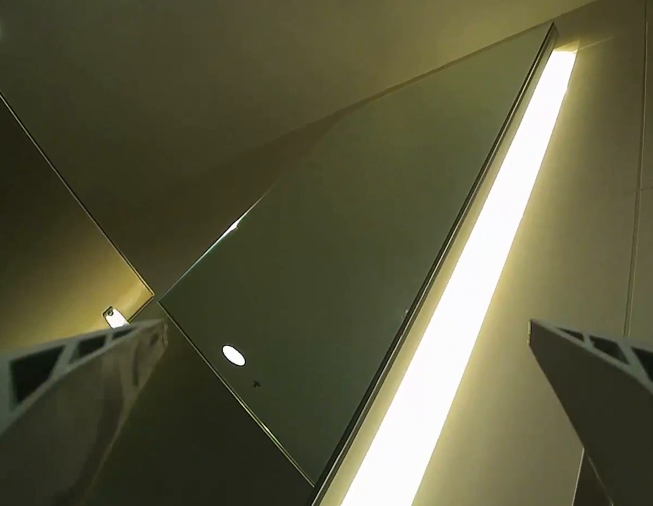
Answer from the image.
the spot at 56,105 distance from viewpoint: 2.65 m
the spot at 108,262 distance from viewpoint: 1.08 m
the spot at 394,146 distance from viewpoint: 0.98 m
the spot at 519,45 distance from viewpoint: 1.04 m
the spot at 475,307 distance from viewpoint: 0.54 m
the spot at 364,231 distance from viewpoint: 0.83 m
